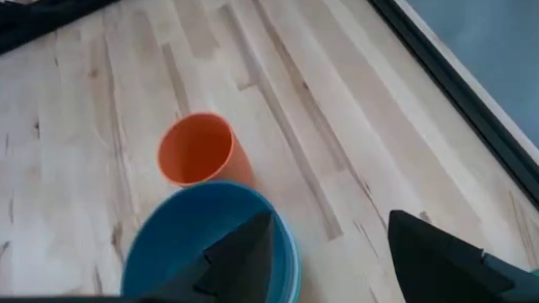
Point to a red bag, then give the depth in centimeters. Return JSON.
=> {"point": null, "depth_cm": null}
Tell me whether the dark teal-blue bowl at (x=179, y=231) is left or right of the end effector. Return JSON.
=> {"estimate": "left"}
